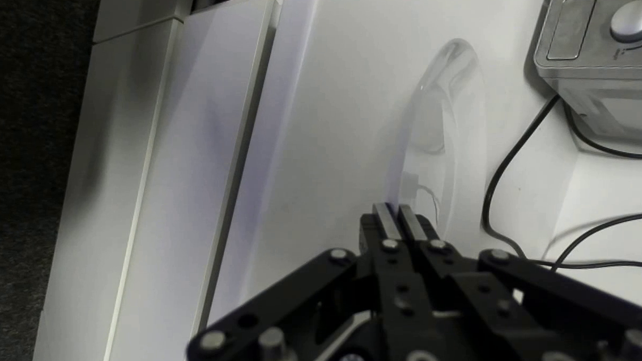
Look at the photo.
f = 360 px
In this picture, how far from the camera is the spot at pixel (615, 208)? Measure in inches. 21.6 in.
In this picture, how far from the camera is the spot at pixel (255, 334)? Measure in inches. 3.3 in.
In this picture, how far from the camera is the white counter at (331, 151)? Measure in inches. 9.5 in.
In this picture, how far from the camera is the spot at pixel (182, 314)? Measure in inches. 11.5 in.
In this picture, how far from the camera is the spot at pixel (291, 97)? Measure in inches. 8.4 in.
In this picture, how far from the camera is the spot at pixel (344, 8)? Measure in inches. 8.7 in.
